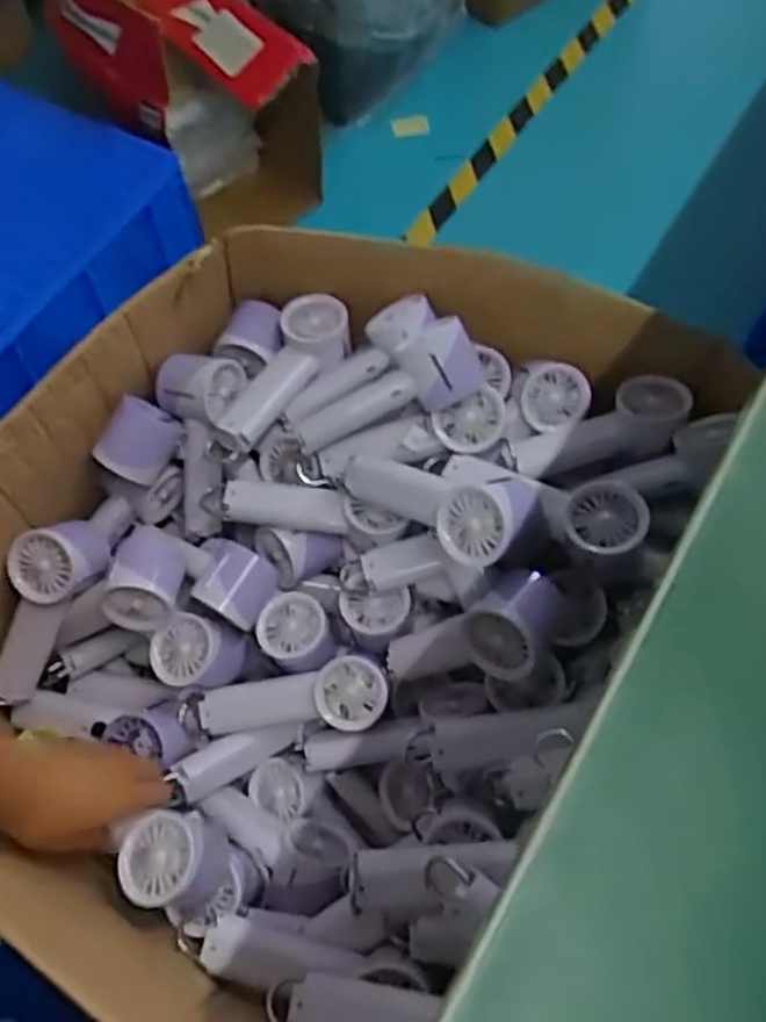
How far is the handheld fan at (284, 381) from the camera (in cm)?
73.8
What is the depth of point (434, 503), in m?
0.61
